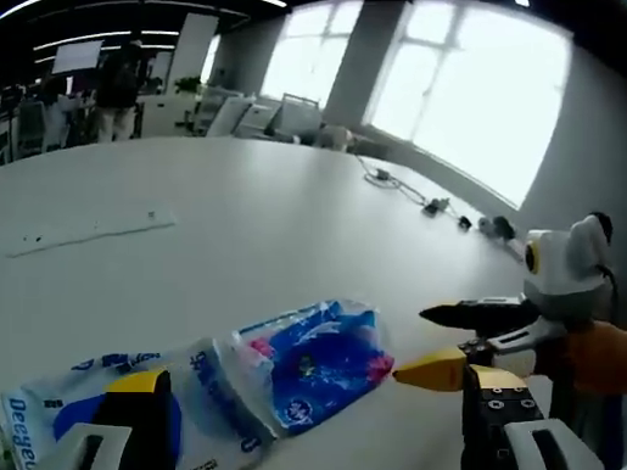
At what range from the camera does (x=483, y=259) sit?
627mm

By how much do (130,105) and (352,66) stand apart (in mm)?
2356

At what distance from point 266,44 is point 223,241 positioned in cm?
485.3

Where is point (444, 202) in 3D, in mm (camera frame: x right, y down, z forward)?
(525, -140, 938)

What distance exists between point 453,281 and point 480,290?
0.278ft

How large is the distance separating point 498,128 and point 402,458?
2.261 meters

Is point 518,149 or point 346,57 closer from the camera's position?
point 518,149

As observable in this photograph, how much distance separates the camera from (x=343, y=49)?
2608mm

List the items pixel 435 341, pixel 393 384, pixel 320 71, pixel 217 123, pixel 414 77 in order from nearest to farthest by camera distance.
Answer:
pixel 393 384
pixel 435 341
pixel 217 123
pixel 414 77
pixel 320 71

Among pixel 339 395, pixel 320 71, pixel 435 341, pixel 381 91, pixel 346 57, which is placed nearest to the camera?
pixel 339 395

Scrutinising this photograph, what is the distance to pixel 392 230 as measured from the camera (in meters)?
0.560

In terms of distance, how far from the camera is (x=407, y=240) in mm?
540

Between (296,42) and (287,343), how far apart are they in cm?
430.3

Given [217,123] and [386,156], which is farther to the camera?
[386,156]

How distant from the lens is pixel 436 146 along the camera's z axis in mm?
2035

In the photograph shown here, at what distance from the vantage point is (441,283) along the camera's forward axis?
1.391ft

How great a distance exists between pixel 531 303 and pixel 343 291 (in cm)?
22.6

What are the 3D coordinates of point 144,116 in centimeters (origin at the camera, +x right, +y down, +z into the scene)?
(-179.0, -133.7, 212.6)

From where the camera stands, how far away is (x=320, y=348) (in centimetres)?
21.3

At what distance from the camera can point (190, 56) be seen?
3.954m

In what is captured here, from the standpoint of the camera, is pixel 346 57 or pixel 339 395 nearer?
pixel 339 395

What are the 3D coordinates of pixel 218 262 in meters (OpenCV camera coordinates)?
(-0.117, 0.032, 0.301)

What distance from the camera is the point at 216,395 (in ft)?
0.487
